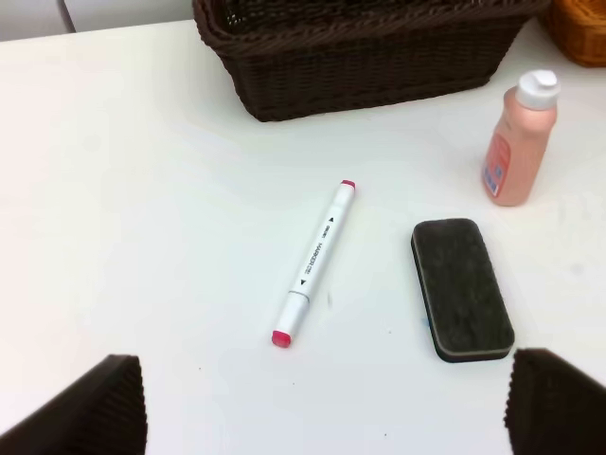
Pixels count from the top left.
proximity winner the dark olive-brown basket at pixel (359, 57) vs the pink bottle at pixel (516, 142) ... The pink bottle
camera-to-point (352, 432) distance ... 0.38 m
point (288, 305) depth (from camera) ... 0.43 m
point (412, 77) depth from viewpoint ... 0.54 m
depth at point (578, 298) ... 0.44 m
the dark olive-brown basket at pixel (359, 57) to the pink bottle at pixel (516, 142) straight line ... 0.15 m
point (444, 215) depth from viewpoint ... 0.49 m
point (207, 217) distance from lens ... 0.49 m
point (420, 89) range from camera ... 0.55 m
